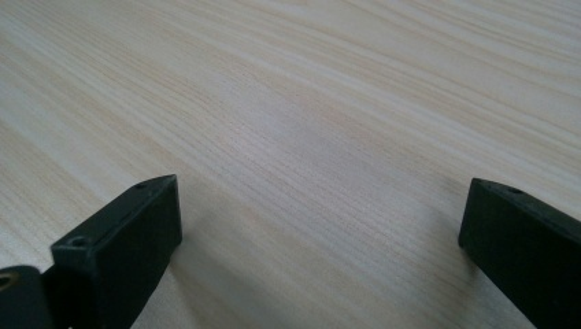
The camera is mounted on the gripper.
the spot at pixel 537,206 depth (from camera)	7 centimeters
the spot at pixel 330,232 depth (from camera)	10 centimeters
the spot at pixel 413,311 depth (from camera)	9 centimeters
the spot at pixel 510,65 depth (from camera)	13 centimeters
